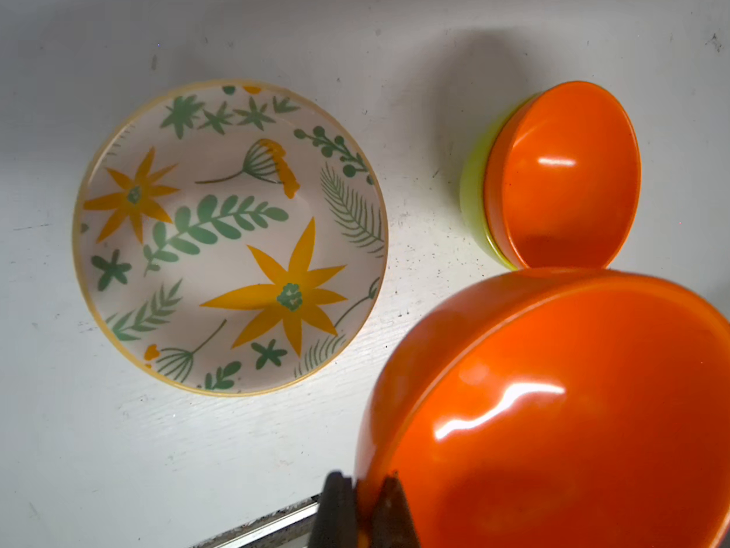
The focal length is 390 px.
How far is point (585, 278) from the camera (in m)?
0.084
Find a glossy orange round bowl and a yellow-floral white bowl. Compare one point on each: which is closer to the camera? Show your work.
Glossy orange round bowl: at (562, 422), depth ≈ 13.6 cm
Yellow-floral white bowl: at (230, 228), depth ≈ 20.0 cm
Compare the depths: 13.6 < 20.0
Closer to the camera: glossy orange round bowl
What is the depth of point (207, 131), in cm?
16.7
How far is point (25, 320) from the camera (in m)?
0.215
